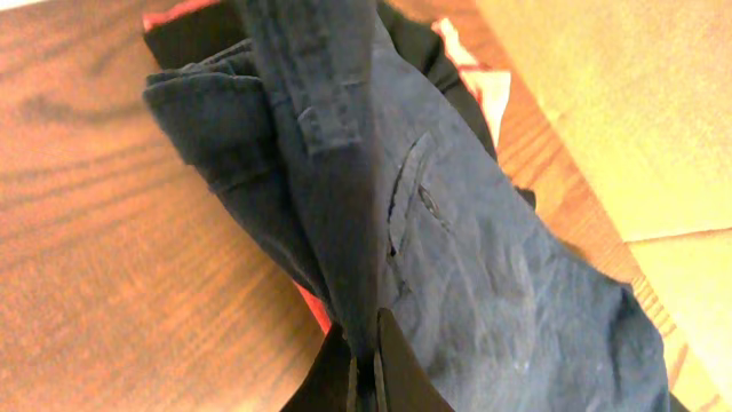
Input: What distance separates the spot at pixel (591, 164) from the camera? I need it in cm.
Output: ~37.6 centimeters
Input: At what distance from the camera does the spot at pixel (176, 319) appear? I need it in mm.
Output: ~235 millimeters
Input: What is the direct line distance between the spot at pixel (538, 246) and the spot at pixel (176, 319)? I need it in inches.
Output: ~11.0 inches
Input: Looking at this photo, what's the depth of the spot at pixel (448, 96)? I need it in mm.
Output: ~293 millimeters
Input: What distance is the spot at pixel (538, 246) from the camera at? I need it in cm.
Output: ~31.2 centimeters
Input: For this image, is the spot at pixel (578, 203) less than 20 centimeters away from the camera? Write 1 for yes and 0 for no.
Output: 0
